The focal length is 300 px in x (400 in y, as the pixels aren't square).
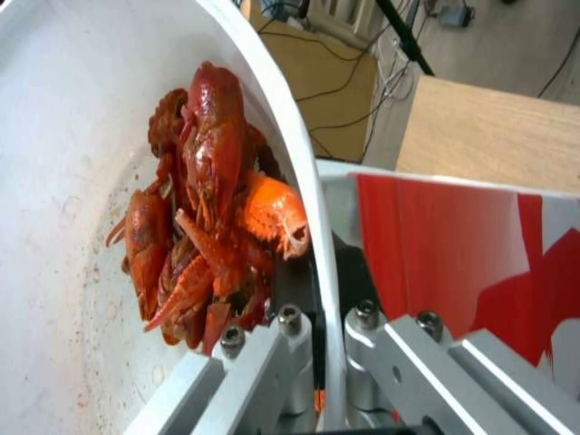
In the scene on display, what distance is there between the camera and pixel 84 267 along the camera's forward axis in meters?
0.186

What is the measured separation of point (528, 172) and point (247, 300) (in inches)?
13.83

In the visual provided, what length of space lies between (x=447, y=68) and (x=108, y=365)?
150.3 cm

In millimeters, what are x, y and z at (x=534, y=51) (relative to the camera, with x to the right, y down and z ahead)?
(848, -433, 1017)

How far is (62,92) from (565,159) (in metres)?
0.431

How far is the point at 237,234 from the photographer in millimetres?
137

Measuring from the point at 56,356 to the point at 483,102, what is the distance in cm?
48.2

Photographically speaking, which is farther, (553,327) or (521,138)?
(521,138)

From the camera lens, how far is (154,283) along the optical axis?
0.508 feet

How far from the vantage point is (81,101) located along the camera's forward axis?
0.167 meters

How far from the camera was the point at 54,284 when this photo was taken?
0.590 feet

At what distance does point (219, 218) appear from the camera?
135 millimetres

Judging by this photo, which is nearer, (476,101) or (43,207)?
(43,207)

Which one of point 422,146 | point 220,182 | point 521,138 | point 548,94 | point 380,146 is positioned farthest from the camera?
point 380,146

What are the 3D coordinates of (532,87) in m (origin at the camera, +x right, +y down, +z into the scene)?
(0.840, -0.339, 1.016)

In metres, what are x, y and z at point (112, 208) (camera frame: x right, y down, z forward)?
(-0.118, -0.004, 0.194)

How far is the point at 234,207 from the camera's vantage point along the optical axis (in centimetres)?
13.6

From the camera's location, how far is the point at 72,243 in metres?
0.183

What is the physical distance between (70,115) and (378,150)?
62.48 inches

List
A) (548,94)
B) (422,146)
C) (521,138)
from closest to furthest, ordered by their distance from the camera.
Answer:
1. (521,138)
2. (422,146)
3. (548,94)

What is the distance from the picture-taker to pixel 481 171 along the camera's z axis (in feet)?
1.245

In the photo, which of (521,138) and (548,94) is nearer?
(521,138)
